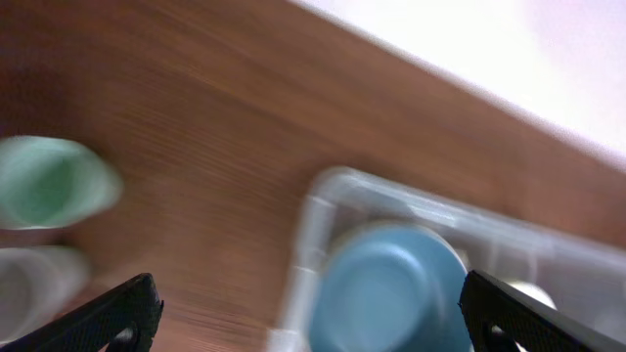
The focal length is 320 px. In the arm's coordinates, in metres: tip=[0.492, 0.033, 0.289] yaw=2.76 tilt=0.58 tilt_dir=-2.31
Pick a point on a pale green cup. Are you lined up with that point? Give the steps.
Pale green cup: at (60, 184)
Spot straight below the gripper: (256, 224)
Offset right in the picture ≈ -0.202 m
Offset up in the picture ≈ 0.043 m
Picture right, in the arm's axes = (cos(yaw), sin(yaw)) = (cos(2.76), sin(2.76)) = (-0.928, 0.372)
Picture up, in the arm's axes = (-sin(yaw), cos(yaw)) = (-0.372, -0.928)
Move = offset right · picture right + offset up · picture up = -0.202 · (-0.928, 0.372) + 0.043 · (-0.372, -0.928) = (0.171, -0.115) m
Target = tip + move = (0.492, 0.033) + (0.171, -0.115) = (0.663, -0.082) m
Length of the move = √(0.171² + (-0.115)²) = 0.206 m
Lined up (within 0.02 m)? 0.206 ≥ 0.02, so no
